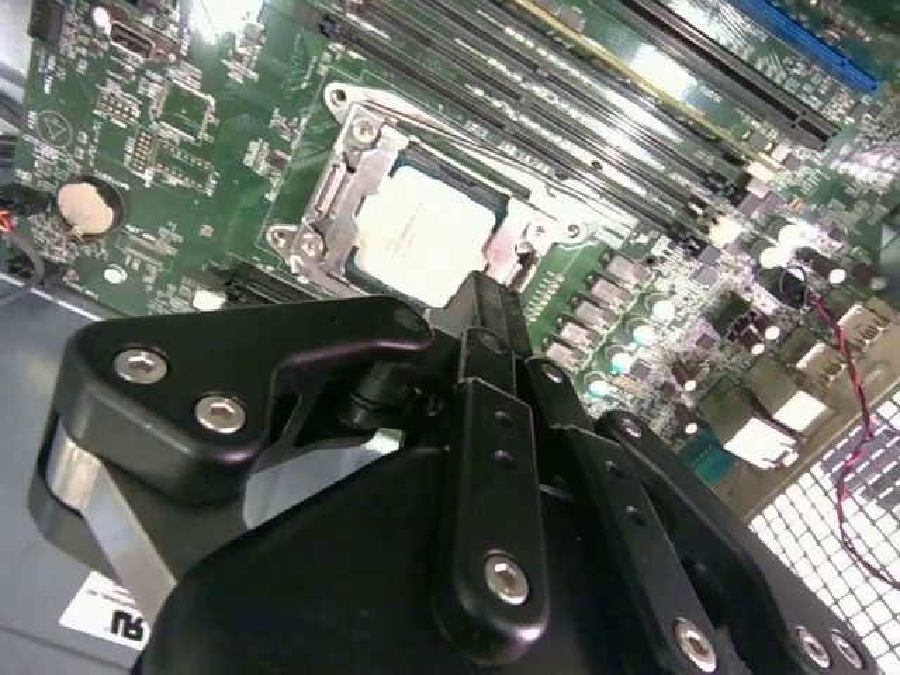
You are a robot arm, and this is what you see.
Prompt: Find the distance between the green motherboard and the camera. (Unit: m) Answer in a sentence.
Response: Measured from the camera, the green motherboard is 0.20 m away.

